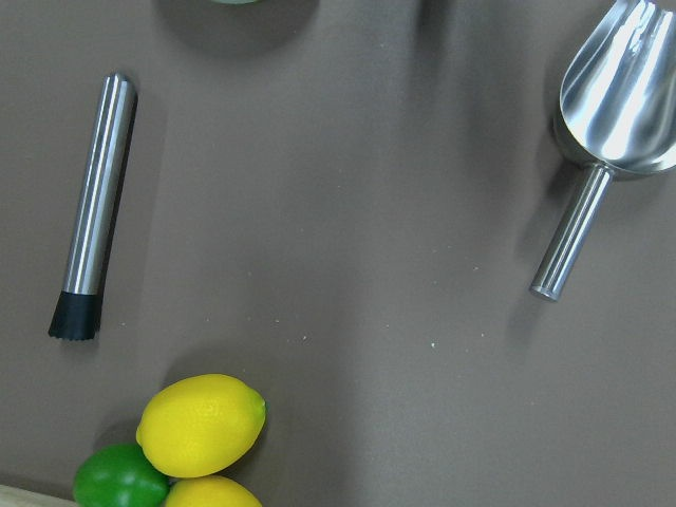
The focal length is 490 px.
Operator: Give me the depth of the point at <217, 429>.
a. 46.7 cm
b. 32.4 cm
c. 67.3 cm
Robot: b
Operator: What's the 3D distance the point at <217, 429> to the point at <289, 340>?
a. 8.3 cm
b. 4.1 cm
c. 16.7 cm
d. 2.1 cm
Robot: a
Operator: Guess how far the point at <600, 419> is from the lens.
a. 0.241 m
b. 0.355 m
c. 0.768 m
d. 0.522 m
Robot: b
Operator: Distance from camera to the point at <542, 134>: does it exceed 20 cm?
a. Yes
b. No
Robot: a
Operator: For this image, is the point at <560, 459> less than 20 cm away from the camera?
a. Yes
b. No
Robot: b
